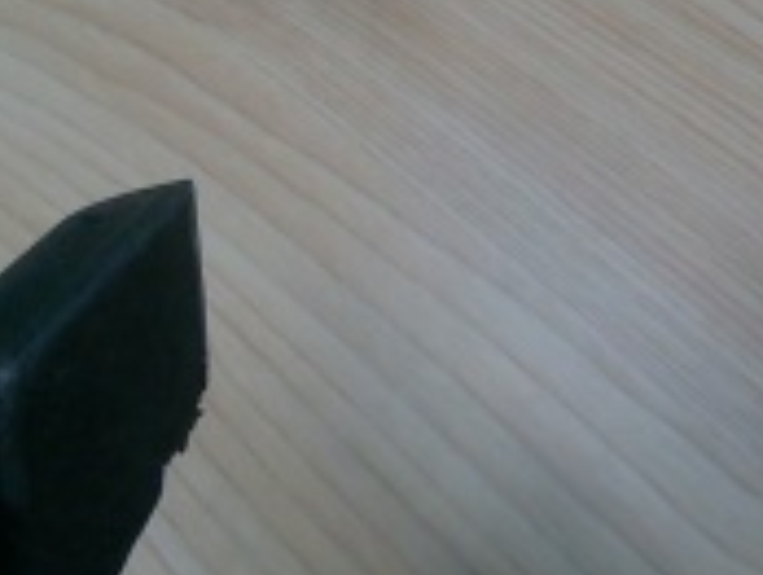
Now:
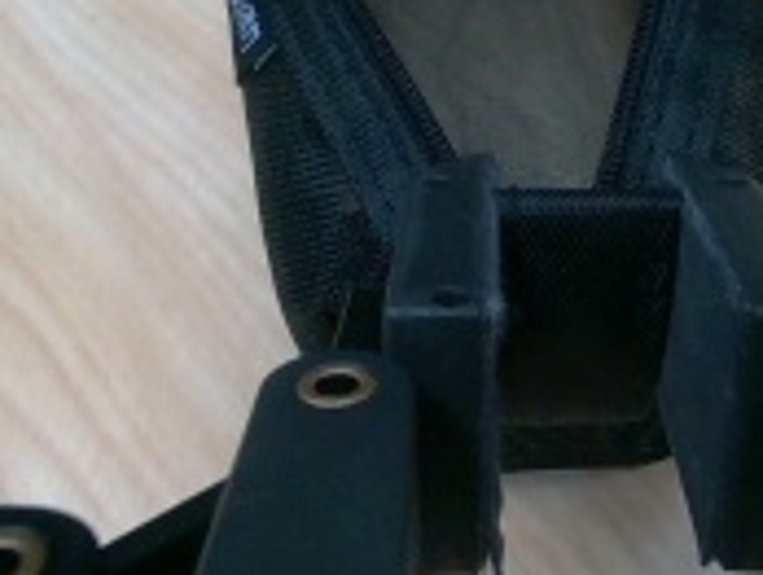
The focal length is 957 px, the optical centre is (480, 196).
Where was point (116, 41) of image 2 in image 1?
out of view
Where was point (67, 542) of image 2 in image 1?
on the gripper
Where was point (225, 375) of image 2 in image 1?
out of view
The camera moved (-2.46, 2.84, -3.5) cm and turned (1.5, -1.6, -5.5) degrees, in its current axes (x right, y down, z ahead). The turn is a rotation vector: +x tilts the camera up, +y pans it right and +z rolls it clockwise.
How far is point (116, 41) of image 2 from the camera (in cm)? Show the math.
In image 1: out of view, so can't triangulate
Estimated depth: about 23.2 cm
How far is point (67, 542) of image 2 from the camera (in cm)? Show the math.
In image 1: it moves with the camera, so can't triangulate
Estimated depth: about 6.0 cm
